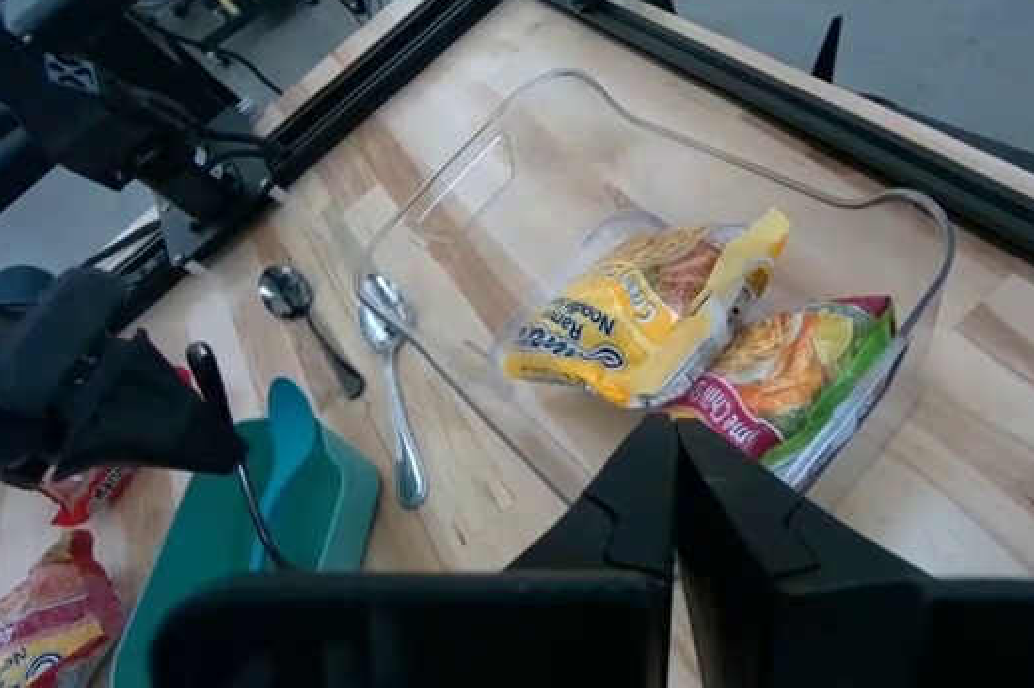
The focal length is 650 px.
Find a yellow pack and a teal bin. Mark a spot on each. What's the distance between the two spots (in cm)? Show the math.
Yellow pack: at (625, 339), depth ≈ 28.0 cm
Teal bin: at (321, 510), depth ≈ 38.9 cm
Offset in the image plane ≈ 21.0 cm
Depth offset = 38.9 − 28.0 = 10.9 cm
Total distance = √(offset in the image plane² + depth offset²) = √(21.0² + 10.9²) = 23.7 cm
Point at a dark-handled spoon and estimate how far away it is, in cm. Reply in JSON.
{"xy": [201, 360], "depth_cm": 35.2}
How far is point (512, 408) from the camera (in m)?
0.389
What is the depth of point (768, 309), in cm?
35.1
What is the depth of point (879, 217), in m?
0.352
